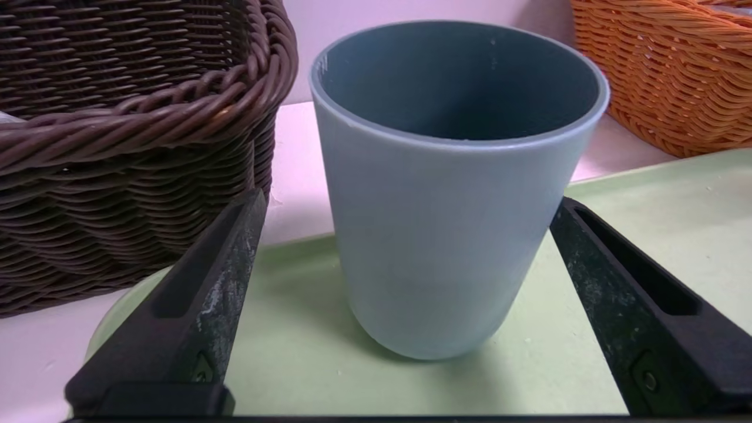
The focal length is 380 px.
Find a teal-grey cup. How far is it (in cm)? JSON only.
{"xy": [460, 103], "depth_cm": 12.7}
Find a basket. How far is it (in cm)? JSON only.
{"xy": [147, 83], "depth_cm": 24.9}
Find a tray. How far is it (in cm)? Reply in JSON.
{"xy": [312, 368], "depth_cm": 14.4}
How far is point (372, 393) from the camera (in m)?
0.138
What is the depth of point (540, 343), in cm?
15.1
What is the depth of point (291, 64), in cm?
11.9
